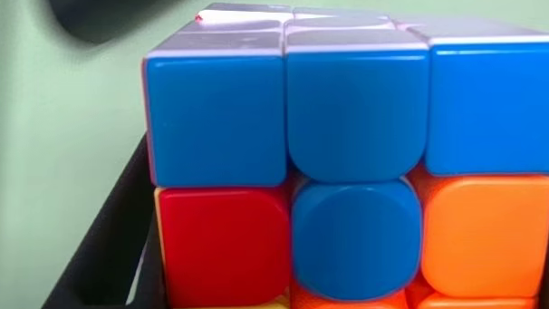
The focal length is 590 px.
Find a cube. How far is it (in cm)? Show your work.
Location: (354, 205)
Edge pixels: (293, 240), (419, 240)
Apparent size = 419 - 293 = 126 px
True size ~ 1.9 cm
Distance from the camera = focal length * true size / apparent size = 590 * 1.9 / 126 = 8.9 cm
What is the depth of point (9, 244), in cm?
24.9
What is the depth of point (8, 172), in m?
0.24
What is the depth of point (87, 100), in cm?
22.9
